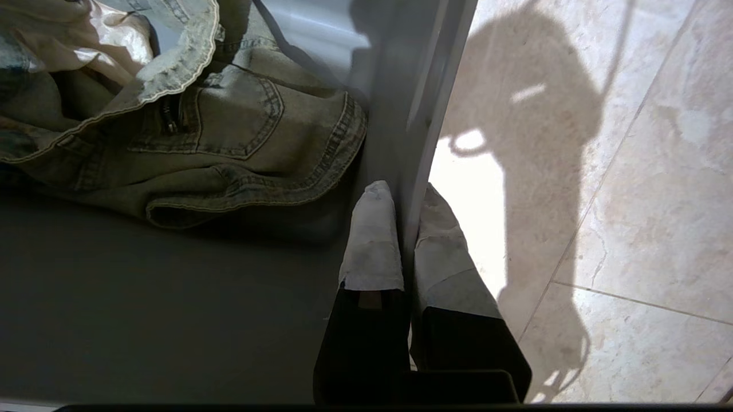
> Which sits closer to the camera, the denim at (228, 131) or the spot at (654, 45), in this frame?
the denim at (228, 131)
> Is the spot at (577, 318) or the spot at (65, 165) the nearer one?
the spot at (65, 165)
> Estimate how far from the lens the spot at (203, 307) is. In centimeters, please.
approximately 19.2 centimetres
> Say how far the denim at (228, 131) is from the spot at (566, 147). In centimeters, please.
approximately 41.1 centimetres
